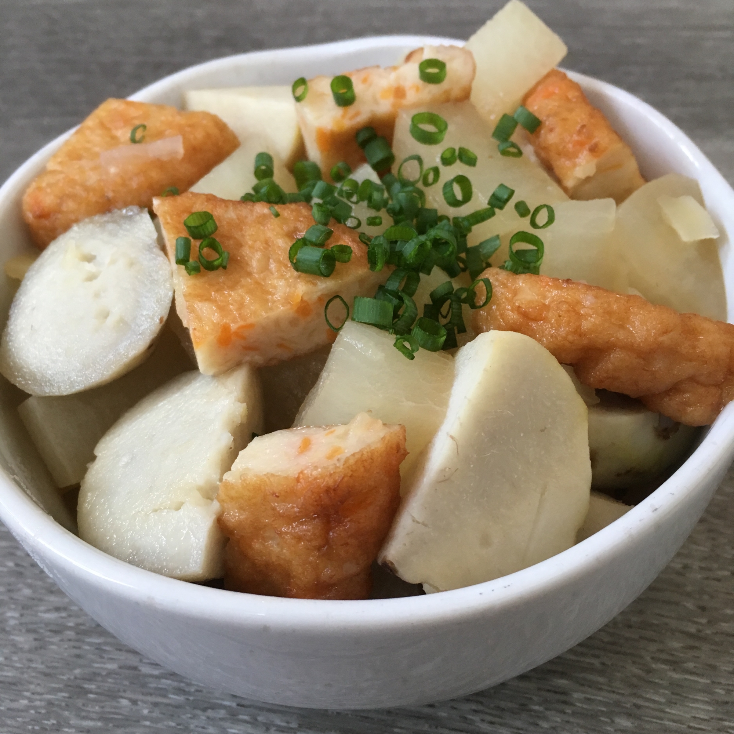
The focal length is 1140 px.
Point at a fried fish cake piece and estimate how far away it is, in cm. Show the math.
Position in the image: (259, 282)
Opposite edges: (169, 255), (349, 308)
Size in pixels = √((349 - 169)² + (308 - 255)²) = 188 px
Actual size ≈ 3.6 cm
Distance = focal length · actual size / size in pixels = 1140 · 3.6 / 188 = 21.8 cm
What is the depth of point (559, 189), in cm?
24.3
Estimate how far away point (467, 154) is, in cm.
23.9
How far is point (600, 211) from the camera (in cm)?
23.0
